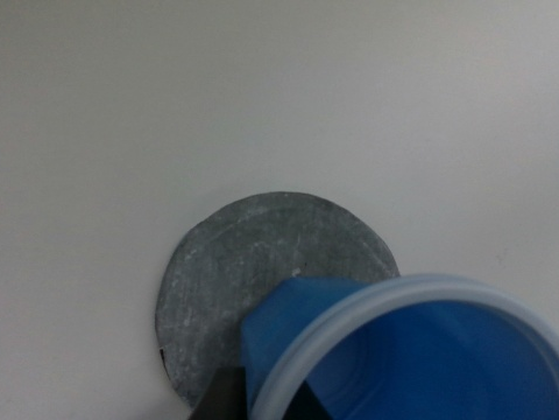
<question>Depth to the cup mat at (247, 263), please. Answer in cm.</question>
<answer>Approx. 18.1cm</answer>
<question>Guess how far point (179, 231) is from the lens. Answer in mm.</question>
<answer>Approx. 185mm</answer>
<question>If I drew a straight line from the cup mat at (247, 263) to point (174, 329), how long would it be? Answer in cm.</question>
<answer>Approx. 3.3cm</answer>
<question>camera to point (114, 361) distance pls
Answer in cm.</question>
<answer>Approx. 18.1cm</answer>
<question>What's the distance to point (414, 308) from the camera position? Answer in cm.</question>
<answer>Approx. 18.1cm</answer>
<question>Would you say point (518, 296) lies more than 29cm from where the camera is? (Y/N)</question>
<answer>N</answer>
